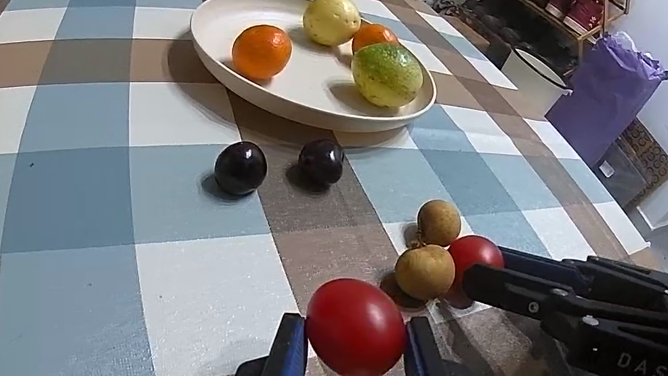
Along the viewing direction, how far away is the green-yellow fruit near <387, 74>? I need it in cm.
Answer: It's about 27.6 centimeters away.
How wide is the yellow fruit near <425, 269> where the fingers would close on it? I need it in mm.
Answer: That'd be about 29 millimeters.
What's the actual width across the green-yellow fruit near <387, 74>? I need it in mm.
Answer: Probably around 49 millimeters.
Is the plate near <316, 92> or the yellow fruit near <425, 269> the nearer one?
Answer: It's the yellow fruit.
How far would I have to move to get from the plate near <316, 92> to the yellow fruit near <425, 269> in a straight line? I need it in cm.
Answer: My estimate is 16.4 centimeters.
